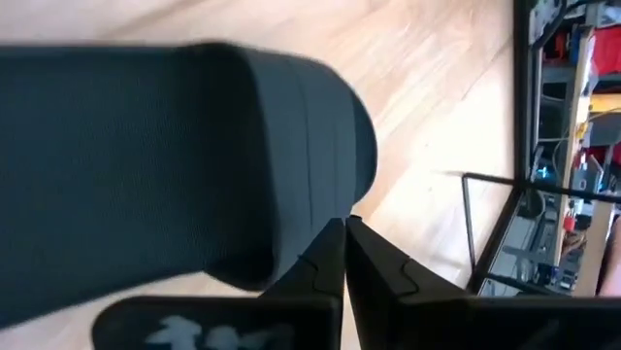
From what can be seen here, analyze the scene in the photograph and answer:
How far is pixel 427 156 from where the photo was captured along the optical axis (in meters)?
0.34

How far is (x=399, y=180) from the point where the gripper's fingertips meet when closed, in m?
0.21

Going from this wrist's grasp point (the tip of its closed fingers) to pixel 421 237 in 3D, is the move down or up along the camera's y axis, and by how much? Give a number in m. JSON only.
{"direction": "down", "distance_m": 0.050}

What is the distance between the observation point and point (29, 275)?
11.1cm

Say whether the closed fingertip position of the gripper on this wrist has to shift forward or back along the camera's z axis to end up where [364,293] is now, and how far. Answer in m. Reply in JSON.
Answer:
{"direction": "back", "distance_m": 0.031}

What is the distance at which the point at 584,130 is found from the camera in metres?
2.22

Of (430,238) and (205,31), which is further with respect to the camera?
(430,238)

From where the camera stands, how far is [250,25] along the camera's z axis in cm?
16.2

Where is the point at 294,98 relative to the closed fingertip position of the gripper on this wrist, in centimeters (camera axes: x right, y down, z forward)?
(-1.9, -5.6, 3.9)

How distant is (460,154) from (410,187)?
0.13 metres

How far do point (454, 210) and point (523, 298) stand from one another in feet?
1.38

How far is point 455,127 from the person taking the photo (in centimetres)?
38.5

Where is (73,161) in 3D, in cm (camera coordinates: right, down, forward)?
(-8.8, -0.6, 11.4)

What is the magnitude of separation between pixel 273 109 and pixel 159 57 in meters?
0.05

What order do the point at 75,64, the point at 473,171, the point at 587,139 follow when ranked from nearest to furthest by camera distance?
1. the point at 75,64
2. the point at 473,171
3. the point at 587,139

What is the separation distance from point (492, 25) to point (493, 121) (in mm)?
138

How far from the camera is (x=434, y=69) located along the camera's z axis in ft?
1.05

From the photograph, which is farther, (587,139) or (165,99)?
(587,139)

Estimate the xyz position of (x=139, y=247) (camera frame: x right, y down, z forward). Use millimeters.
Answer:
(-75, 30, 135)

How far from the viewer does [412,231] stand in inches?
13.31

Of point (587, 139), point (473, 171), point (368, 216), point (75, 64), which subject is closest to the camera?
point (75, 64)

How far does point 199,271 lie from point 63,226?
61 millimetres

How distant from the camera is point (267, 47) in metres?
0.17

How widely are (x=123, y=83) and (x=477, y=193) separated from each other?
0.49m

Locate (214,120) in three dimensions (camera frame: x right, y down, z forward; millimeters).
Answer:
(-43, -25, 137)

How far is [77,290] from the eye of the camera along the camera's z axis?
122mm

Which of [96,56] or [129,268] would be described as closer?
[96,56]
